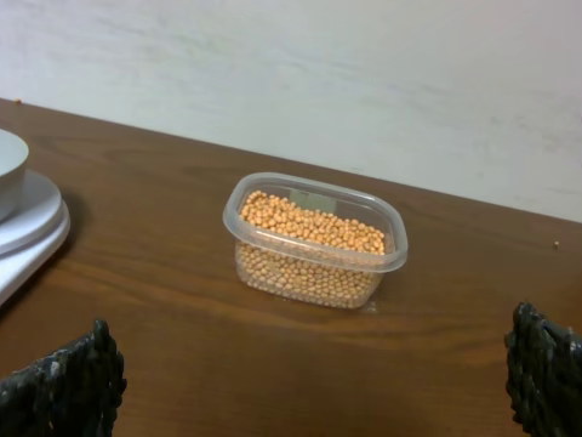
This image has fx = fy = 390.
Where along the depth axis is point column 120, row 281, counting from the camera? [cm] 33.9 centimeters
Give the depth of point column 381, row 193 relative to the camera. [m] 0.577 meters
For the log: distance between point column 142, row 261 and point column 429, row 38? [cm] 45.7 centimeters
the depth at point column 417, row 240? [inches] 19.0 inches
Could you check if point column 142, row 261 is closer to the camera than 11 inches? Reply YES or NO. NO
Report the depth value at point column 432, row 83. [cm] 54.9 centimeters
